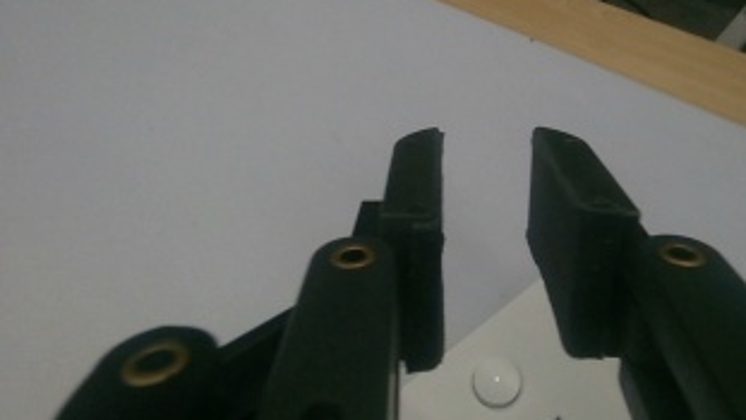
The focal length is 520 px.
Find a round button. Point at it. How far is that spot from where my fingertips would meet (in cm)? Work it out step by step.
Where the fingertips would meet: at (471, 179), depth ≈ 11.2 cm
Round button: at (497, 382), depth ≈ 15.1 cm
Forward = object depth - fingertip depth = 15.1 - 11.2 = 3.9 cm
Right of the fingertips ≈ 1.1 cm
Down from the fingertips ≈ 6.2 cm
Total distance = √(forward² + right² + down²) = √(3.9² + 1.1² + 6.2²) = 7.4 cm
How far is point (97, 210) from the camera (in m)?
0.235
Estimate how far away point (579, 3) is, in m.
0.384
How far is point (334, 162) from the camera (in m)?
0.253
